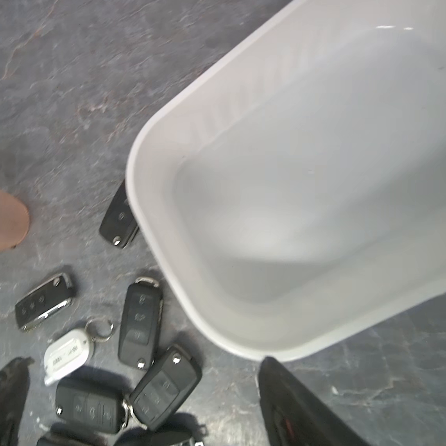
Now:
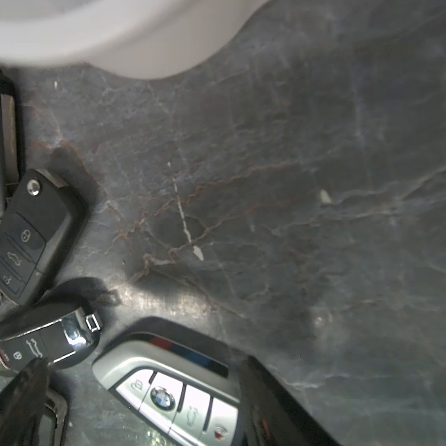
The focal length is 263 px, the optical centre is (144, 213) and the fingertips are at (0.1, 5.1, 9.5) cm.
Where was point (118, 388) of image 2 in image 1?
out of view
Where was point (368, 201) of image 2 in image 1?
[355, 397]
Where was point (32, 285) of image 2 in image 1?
[163, 417]
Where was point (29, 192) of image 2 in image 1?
[173, 360]
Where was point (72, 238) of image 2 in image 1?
[192, 389]
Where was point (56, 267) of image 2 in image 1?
[178, 406]
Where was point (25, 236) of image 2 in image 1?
[165, 385]
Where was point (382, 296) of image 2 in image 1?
out of view
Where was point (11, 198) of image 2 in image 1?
[159, 360]
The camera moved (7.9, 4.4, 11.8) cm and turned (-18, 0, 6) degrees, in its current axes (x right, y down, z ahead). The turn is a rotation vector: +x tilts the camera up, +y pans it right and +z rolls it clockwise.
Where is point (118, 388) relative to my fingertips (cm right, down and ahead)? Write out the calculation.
Match in image 1: out of view, so can't triangulate
Depth ≈ 12.3 cm
Right of the camera ≈ -1.2 cm
Down from the camera ≈ 7.6 cm
From the fingertips = (right, down, depth) − fingertips = (-1.2, 7.6, 12.3) − (0.1, 5.1, 9.5) = (-1.3, 2.5, 2.8) cm
If I closed now, would that point be between the fingertips? no
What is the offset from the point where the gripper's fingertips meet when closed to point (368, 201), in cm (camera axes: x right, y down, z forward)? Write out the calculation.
Match in image 1: (355, 397)
Lens distortion: small, but non-square pixels can throw off triangulation
Depth ≈ 8.6 cm
Right of the camera = (x − centre x) × depth ÷ focal length = (368 − 144) × 8.6 ÷ 263 = 7.3 cm
Down from the camera = (y − centre y) × depth ÷ focal length = (201 − 213) × 8.6 ÷ 263 = -0.4 cm
From the fingertips = (right, down, depth) − fingertips = (7.3, -0.4, 8.6) − (0.1, 5.1, 9.5) = (7.2, -5.5, -0.9) cm
If I closed now, would that point be between the fingertips? no
